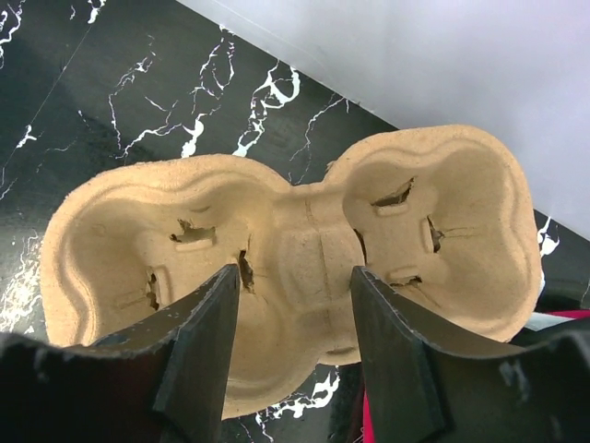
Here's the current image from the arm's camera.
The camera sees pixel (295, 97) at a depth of 10.5 in.
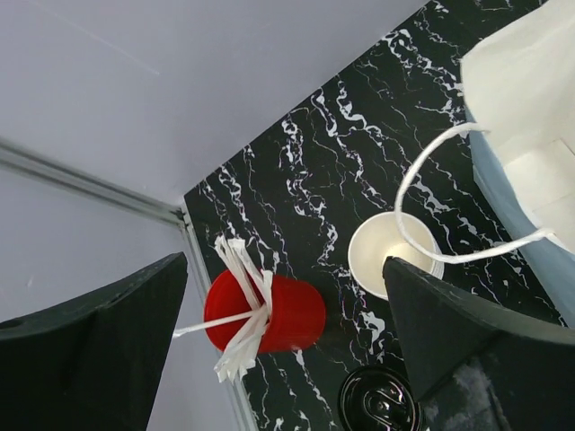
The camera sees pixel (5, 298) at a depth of 15.9 in.
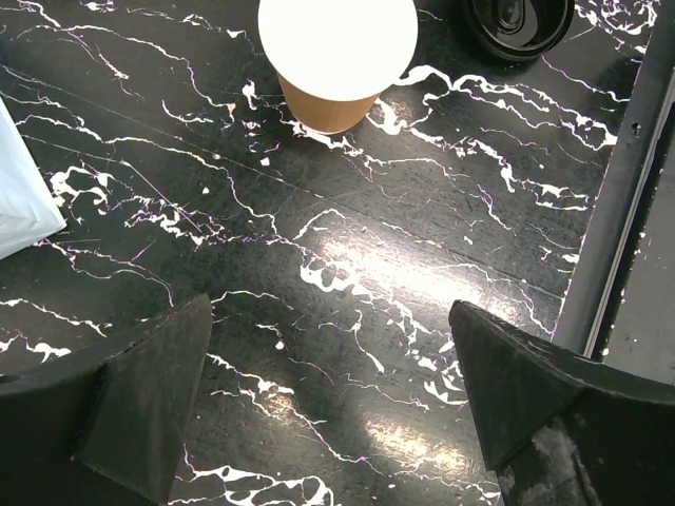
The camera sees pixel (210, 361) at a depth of 11.7 in.
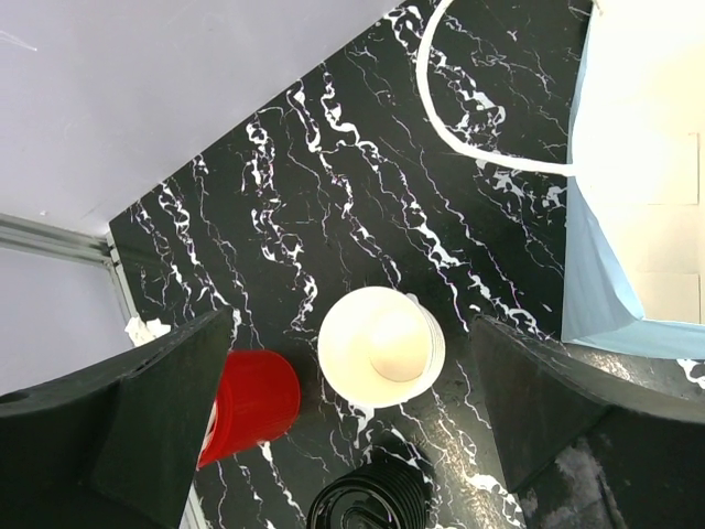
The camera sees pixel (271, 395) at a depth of 17.3 in.
